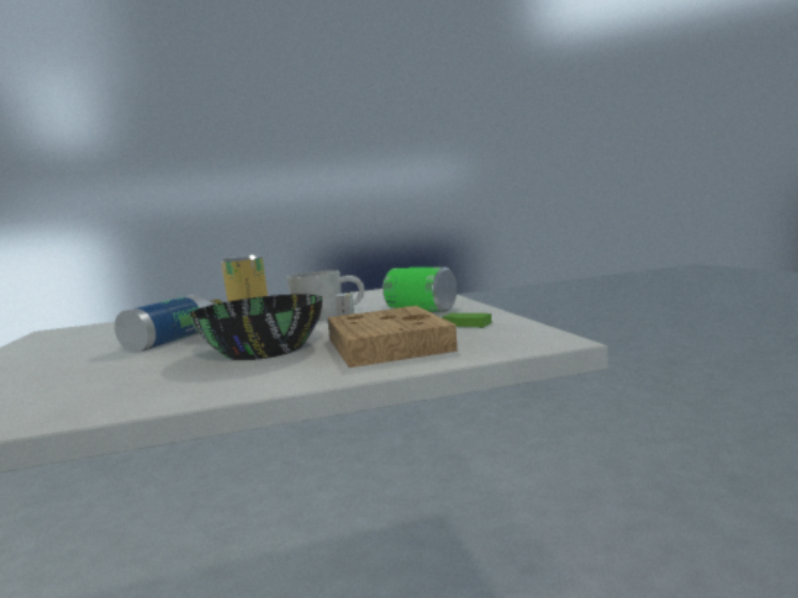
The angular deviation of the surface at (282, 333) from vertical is 29 deg.
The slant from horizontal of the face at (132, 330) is 90 deg.
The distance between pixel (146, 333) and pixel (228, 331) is 0.207 m.
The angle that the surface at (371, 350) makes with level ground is 90 deg.
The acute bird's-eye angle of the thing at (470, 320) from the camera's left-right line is 32 deg.
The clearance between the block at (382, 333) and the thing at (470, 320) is 0.032 m.
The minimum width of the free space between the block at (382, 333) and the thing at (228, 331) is 0.013 m.
